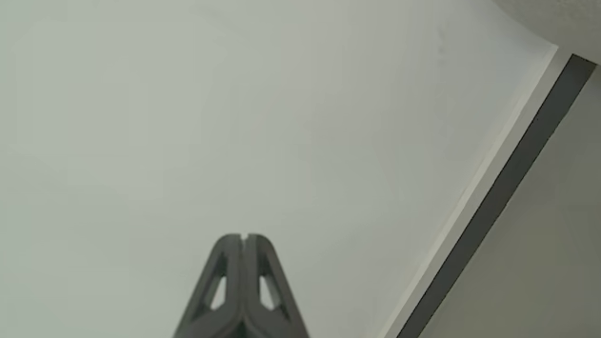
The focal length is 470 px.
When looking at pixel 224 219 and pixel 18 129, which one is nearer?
pixel 18 129

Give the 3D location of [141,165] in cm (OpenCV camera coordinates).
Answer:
(-20.8, -0.6, 59.2)

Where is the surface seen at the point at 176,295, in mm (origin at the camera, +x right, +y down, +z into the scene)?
(-193, 196, 693)

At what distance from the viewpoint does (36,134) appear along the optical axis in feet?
1.810

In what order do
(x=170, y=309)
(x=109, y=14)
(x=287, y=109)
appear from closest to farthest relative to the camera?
(x=109, y=14)
(x=287, y=109)
(x=170, y=309)

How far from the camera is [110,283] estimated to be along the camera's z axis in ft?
2.184

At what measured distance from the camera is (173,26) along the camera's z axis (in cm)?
52.9

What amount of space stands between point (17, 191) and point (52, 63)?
184 millimetres

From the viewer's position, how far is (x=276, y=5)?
53.9 centimetres

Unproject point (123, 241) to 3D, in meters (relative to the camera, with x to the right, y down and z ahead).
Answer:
(-0.254, 0.103, 0.638)

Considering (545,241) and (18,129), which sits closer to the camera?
(18,129)

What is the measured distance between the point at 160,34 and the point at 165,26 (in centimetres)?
1.1

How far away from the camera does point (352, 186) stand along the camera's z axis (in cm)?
66.1

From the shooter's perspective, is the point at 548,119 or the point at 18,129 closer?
the point at 18,129

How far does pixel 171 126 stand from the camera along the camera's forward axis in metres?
0.577

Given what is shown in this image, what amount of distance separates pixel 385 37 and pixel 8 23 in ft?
1.394

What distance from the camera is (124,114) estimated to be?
22.09 inches

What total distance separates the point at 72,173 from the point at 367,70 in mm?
394

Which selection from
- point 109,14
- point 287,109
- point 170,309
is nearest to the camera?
point 109,14

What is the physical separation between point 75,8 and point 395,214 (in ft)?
1.614

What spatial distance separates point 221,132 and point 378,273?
342 millimetres

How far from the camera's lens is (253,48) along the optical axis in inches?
21.84

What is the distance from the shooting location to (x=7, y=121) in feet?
1.765
